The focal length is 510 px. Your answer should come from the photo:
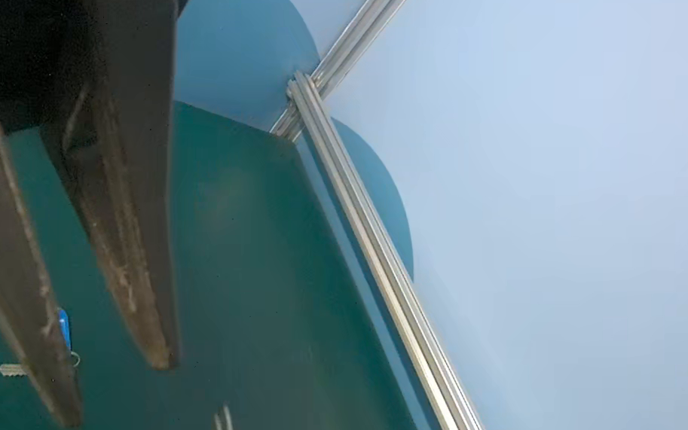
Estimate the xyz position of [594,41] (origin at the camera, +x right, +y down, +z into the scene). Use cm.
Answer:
(25.4, -17.5, 61.6)

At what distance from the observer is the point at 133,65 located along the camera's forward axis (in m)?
0.107

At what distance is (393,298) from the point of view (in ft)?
2.157

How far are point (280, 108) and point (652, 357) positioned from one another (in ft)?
2.007

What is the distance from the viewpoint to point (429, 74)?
764mm

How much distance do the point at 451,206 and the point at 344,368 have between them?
23.6cm

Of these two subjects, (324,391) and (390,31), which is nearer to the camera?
(324,391)

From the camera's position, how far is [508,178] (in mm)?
655

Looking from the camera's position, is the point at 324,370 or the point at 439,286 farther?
the point at 439,286

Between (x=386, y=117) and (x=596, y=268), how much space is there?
1.145 feet

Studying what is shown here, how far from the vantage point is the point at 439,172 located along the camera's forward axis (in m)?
0.722

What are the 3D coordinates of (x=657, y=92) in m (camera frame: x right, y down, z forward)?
(0.285, -0.110, 0.566)

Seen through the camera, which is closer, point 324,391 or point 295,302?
point 324,391

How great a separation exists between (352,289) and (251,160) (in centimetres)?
24.2

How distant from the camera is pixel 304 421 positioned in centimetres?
53.8

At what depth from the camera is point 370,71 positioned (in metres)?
0.846

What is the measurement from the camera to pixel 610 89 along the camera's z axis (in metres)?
0.597
